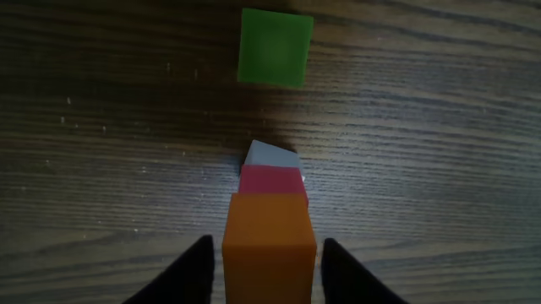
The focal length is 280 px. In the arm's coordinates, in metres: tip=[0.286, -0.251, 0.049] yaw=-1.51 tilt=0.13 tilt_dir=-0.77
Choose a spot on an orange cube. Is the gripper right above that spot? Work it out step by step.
Orange cube: pixel (269, 246)
Where the gripper would land: (265, 253)
Gap right in the picture ≈ 0.001 m
Gap up in the picture ≈ 0.016 m
Picture right, in the arm's axes = (cos(yaw), sin(yaw)) = (cos(-1.51), sin(-1.51)) = (0.061, -0.998)
Picture up, in the arm's axes = (-sin(yaw), cos(yaw)) = (0.998, 0.061)
Move = gap right × picture right + gap up × picture up = 0.001 × (0.061, -0.998) + 0.016 × (0.998, 0.061) = (0.016, 0.000) m
Target = tip + move = (0.286, -0.251) + (0.016, 0.000) = (0.302, -0.251) m
Distance to move = √(0.016² + 0.000²) = 0.016 m
Lined up (within 0.02 m)? 0.016 < 0.02, so yes
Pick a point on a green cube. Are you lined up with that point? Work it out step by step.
Green cube: pixel (276, 32)
Where the gripper would land: (265, 253)
Gap right in the picture ≈ 0.005 m
Gap up in the picture ≈ 0.073 m
Picture right, in the arm's axes = (cos(yaw), sin(yaw)) = (cos(-1.51), sin(-1.51)) = (0.061, -0.998)
Picture up, in the arm's axes = (-sin(yaw), cos(yaw)) = (0.998, 0.061)
Move = gap right × picture right + gap up × picture up = 0.005 × (0.061, -0.998) + 0.073 × (0.998, 0.061) = (0.073, -0.001) m
Target = tip + move = (0.286, -0.251) + (0.073, -0.001) = (0.359, -0.252) m
Distance to move = √(0.073² + (-0.001)²) = 0.073 m
Lined up (within 0.02 m)? 0.073 ≥ 0.02, so no
